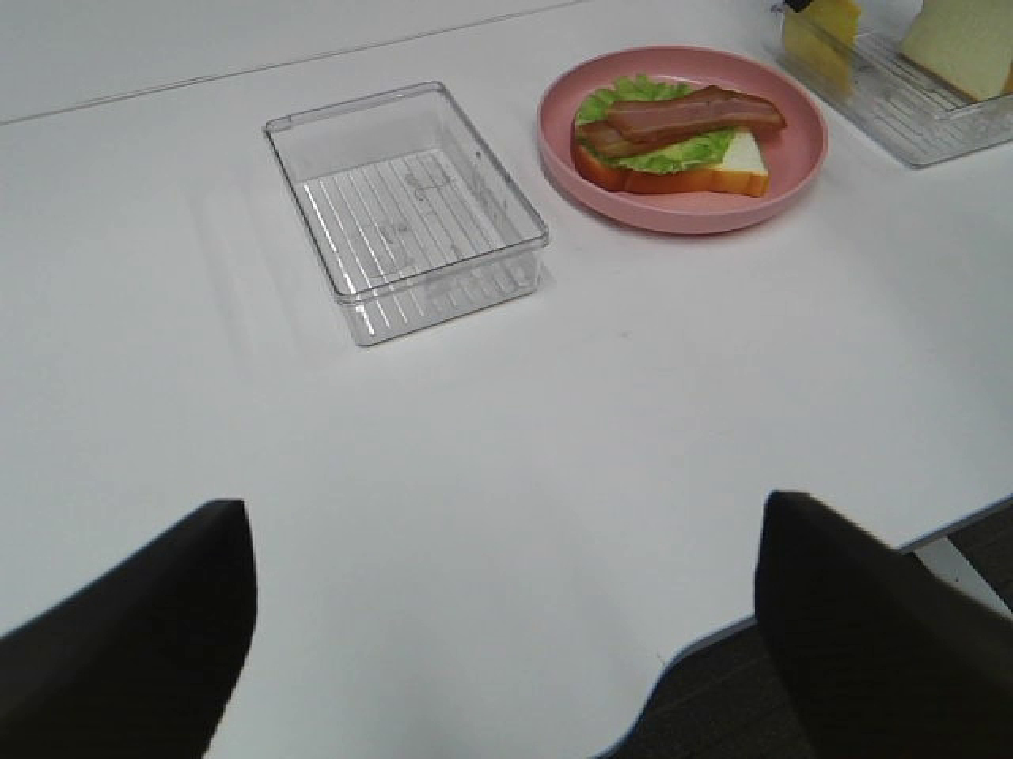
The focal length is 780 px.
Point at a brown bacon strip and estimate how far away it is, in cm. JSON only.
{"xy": [667, 122], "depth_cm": 56.3}
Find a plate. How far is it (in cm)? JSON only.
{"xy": [793, 151], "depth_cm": 57.4}
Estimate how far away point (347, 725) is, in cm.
33.3
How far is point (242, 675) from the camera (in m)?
0.346
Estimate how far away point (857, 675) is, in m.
0.093
